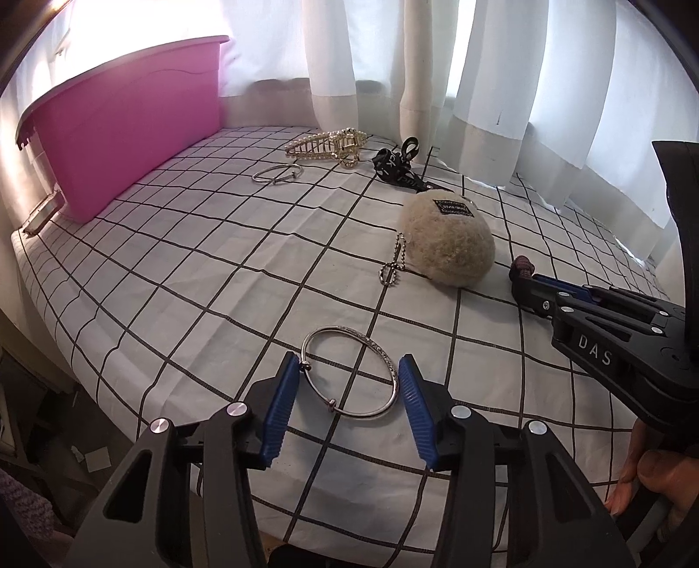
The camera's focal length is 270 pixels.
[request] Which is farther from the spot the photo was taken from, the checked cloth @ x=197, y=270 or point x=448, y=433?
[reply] The checked cloth @ x=197, y=270.
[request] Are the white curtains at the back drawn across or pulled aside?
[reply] They are drawn across behind the table.
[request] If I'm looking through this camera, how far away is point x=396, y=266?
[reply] Roughly 6.9 inches.
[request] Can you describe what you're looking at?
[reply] Black gripper jaws with blue pads are around a thin silver-coloured ring on a table with a white and black checked covering, with a fluffy ball, some small accessories, a pink plastic tub and white curtains beyond, and another gripper marked DAS on the right.
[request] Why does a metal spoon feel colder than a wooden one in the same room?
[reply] Metal conducts heat away from your hand faster than wood does.
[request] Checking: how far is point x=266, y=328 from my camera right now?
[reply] Roughly 5.6 inches.
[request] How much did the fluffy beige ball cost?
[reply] Can't tell from the photo.
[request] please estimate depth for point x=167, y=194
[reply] Roughly 9.3 inches.
